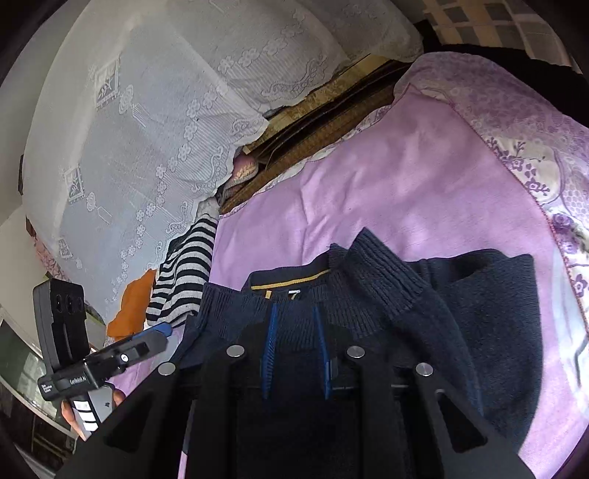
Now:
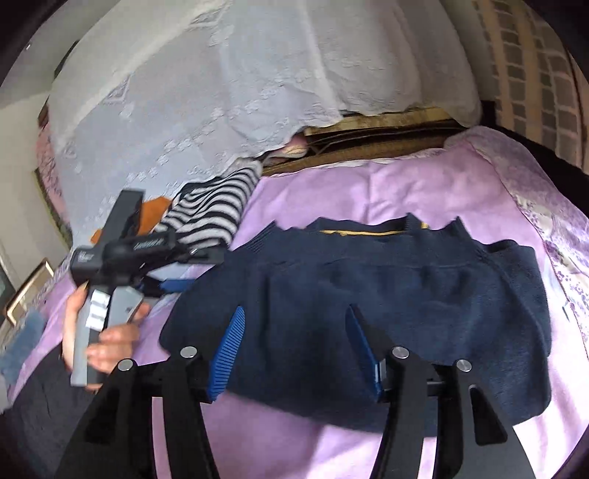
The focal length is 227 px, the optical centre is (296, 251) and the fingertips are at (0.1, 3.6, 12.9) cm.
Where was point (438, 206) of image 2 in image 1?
[386, 202]
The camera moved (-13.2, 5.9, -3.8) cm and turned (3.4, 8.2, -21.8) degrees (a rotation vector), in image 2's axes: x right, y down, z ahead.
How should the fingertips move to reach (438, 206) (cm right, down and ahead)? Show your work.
Same point in image 1: (386, 202)
Lens distortion: too large to triangulate
Depth by eye ≈ 27.1 cm
Right of the camera ≈ 20.1 cm
Down from the camera ≈ -6.3 cm
From the fingertips = (right, down, depth) − fingertips = (20.1, -6.3, 27.1) − (0.1, 3.6, 12.9) = (20.0, -9.9, 14.2) cm
If I closed now, would that point be between the fingertips? no
